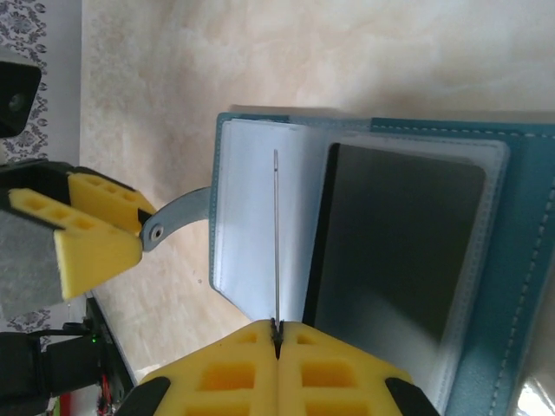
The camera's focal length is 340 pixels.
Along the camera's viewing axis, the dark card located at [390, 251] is 4.2 in out.
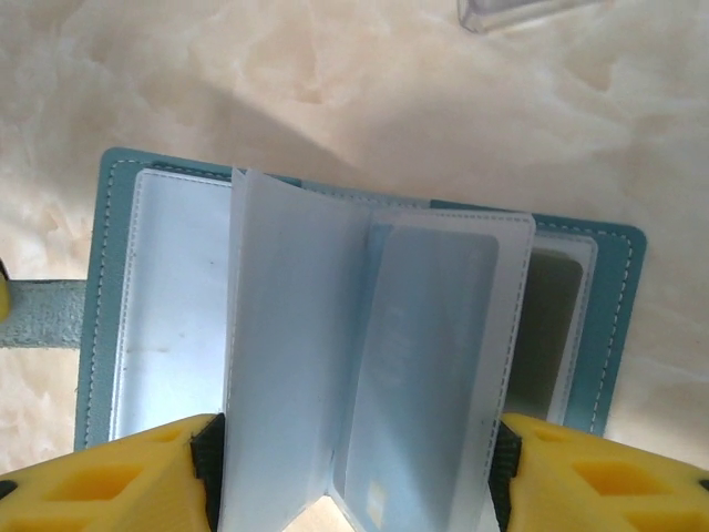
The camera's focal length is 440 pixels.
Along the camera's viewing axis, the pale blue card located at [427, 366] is 3.8 in out.
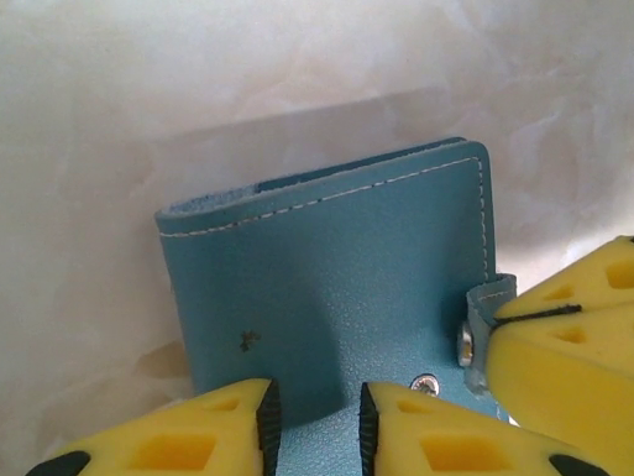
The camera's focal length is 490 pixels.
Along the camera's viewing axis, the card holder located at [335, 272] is 3.7 in out.
